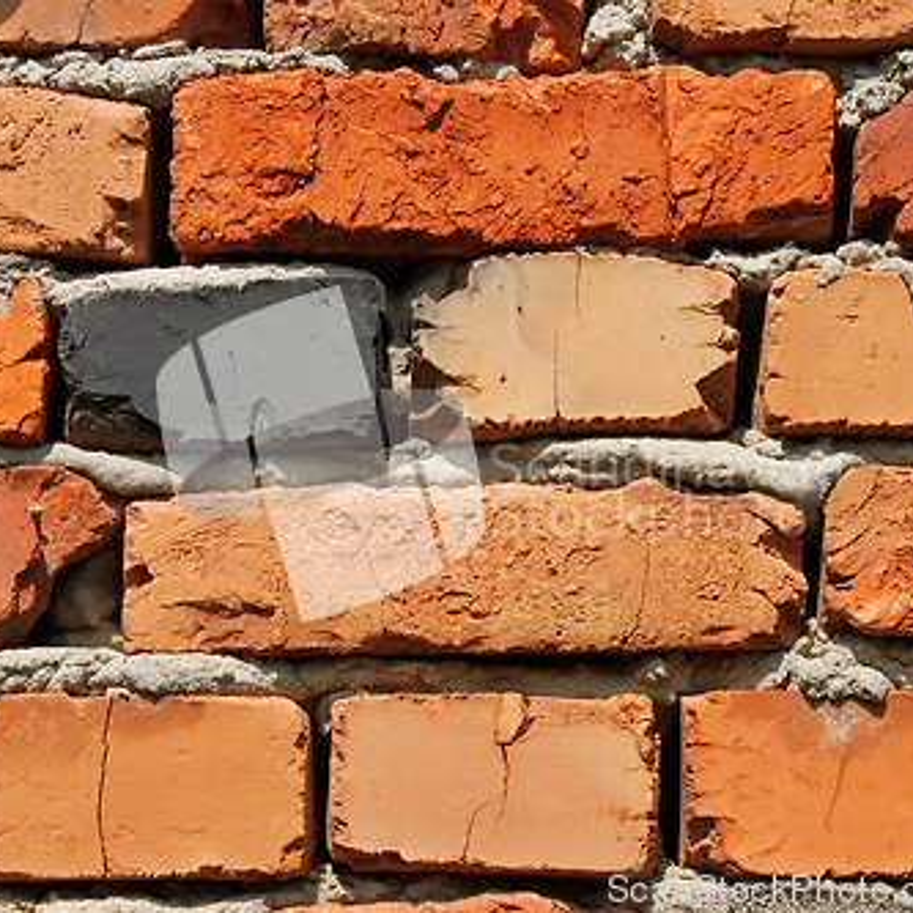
is the orange brick near x=486, y=590 closer than 40cm to the camera
Return a boolean.
=> false
What's the length of the vector from the cracked brick near x=854, y=785 to the orange brick near x=486, y=590? Tell me briefly.
=> Roughly 15.0cm.
Distance between the point at x=434, y=749 and the point at x=132, y=758 please
Tell me briefly.
=> My estimate is 11.0cm.
Determine whether the cracked brick near x=854, y=785 is located at a distance greater than 30cm from the camera. Return a boolean.
=> true
Distance between the point at x=113, y=500 and the point at x=736, y=508 please
Tell me briefly.
=> Straight line: 23.1cm.
